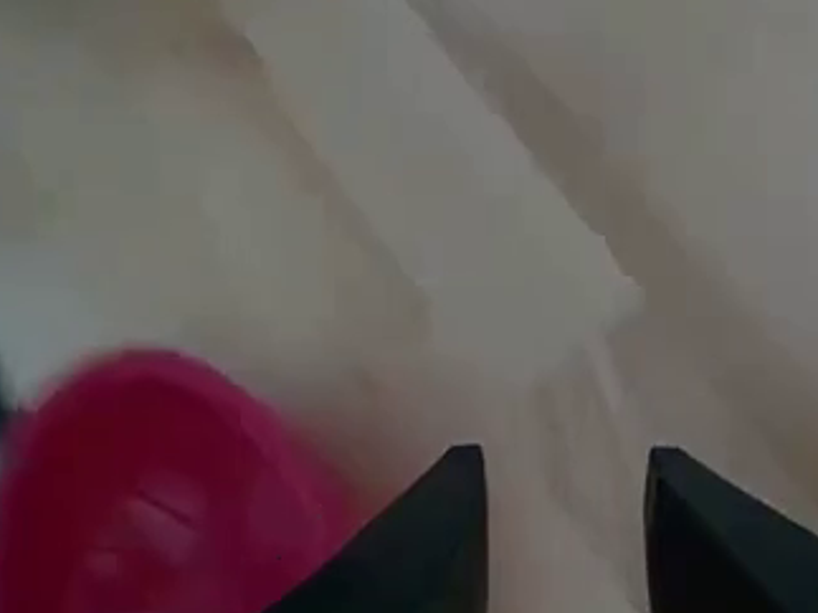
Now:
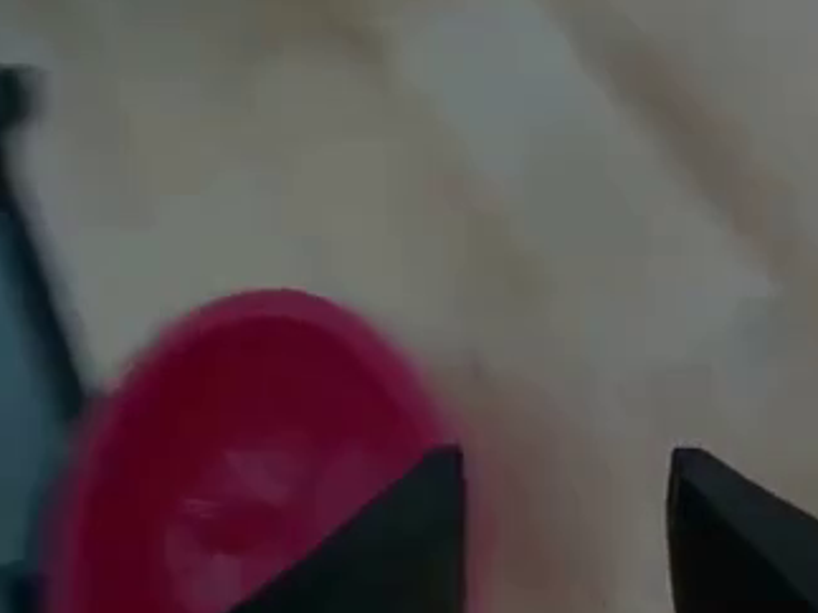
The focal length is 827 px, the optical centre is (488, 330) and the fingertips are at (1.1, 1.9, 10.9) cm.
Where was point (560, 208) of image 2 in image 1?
[429, 216]
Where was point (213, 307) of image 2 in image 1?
[92, 364]
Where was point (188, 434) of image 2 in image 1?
[85, 481]
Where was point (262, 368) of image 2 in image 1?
[142, 418]
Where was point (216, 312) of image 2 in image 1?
[94, 369]
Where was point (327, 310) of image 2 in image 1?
[187, 367]
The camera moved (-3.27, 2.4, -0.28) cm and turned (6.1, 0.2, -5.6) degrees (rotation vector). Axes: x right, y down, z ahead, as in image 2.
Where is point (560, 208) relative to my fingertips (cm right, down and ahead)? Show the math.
In image 1: (429, 216)
Lens distortion: small
Without the rotation = (429, 216) rotated by (-6.1, -0.2, 5.6) degrees = (434, 299)
Shift in x = 434 - 560 = -126 px
Pixels from centre = 434 - 488 = -54 px
Depth = (focal length × move right - pixels from centre × move ahead) / shift = (827 × (-3.27) - (-54) × (-0.28)) / (-126) = (-2704.29 - 15.12) / (-126) = -2719.41 / (-126) = 21.6 cm
Right of the camera = (x - centre x) × depth / focal length = (560 - 488) × 21.6 / 827 = 1.9 cm
Down from the camera = (y - centre y) × depth / focal length = (208 - 330) × 21.6 / 827 = -3.2 cm
From the fingertips = (right, down, depth) - fingertips = (1.9, -3.2, 21.6) - (1.1, 1.9, 10.9) = (0.8, -5.1, 10.7) cm
Between the fingers? no
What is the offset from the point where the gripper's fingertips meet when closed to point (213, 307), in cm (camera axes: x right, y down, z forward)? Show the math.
In image 1: (92, 364)
Lens distortion: small
Without the rotation = (92, 364) rotated by (-6.1, -0.2, 5.6) degrees = (80, 413)
Shift in x = 80 - 213 = -133 px
Pixels from centre = 80 - 488 = -408 px
Depth = (focal length × move right - pixels from centre × move ahead) / shift = (827 × (-3.27) - (-408) × (-0.28)) / (-133) = (-2704.29 - 114.24) / (-133) = -2818.53 / (-133) = 21.2 cm
Right of the camera = (x - centre x) × depth / focal length = (213 - 488) × 21.2 / 827 = -7.0 cm
Down from the camera = (y - centre y) × depth / focal length = (307 - 330) × 21.2 / 827 = -0.6 cm
From the fingertips = (right, down, depth) - fingertips = (-7.0, -0.6, 21.2) - (1.1, 1.9, 10.9) = (-8.1, -2.5, 10.3) cm
Between the fingers? no
